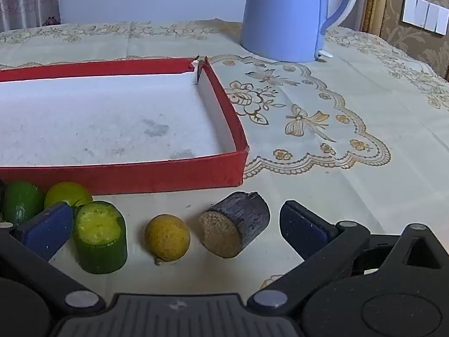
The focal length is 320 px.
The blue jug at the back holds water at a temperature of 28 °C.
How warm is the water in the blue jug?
The water in the blue jug is at 28 °C.
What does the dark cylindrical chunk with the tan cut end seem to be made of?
Wood
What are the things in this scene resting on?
A cream patterned tablecloth
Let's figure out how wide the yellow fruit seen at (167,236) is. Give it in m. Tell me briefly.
Just about 0.029m.
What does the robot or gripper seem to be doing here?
It seems to be picking up or sorting small items next to a shallow box.
